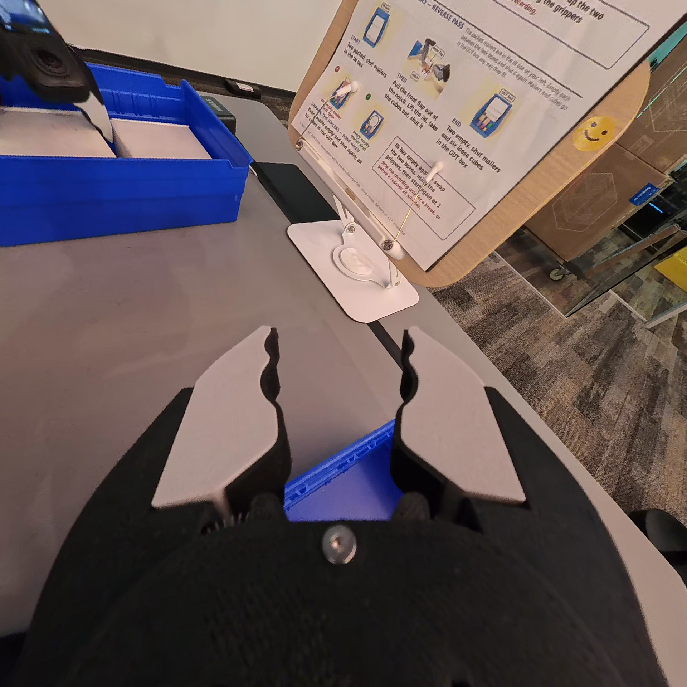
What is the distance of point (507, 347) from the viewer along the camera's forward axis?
1791 millimetres

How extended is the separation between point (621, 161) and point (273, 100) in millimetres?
2857

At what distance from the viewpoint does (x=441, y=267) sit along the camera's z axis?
30.7 centimetres

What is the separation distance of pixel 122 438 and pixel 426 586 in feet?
0.976

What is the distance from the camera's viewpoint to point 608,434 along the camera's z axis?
1.658 m

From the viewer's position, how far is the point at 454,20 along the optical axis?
271 millimetres

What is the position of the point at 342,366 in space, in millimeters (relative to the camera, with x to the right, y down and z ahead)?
(-2, 30, 380)

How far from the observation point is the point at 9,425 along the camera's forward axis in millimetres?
232

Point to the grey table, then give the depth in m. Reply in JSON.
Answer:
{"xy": [111, 316], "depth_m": 0.309}

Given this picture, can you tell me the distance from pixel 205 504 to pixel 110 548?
16 millimetres

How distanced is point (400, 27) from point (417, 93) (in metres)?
0.073

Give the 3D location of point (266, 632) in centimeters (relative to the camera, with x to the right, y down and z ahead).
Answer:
(-1.1, 4.1, 4.1)

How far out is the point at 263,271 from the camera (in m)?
0.425

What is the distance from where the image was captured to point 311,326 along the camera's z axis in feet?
1.305

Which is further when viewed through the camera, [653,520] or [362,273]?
[653,520]

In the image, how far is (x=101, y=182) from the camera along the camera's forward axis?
0.997 feet

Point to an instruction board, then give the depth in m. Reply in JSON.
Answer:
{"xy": [464, 130], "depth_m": 0.277}

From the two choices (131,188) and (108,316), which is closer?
(108,316)

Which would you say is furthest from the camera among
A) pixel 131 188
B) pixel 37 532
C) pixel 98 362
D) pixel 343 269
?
pixel 343 269
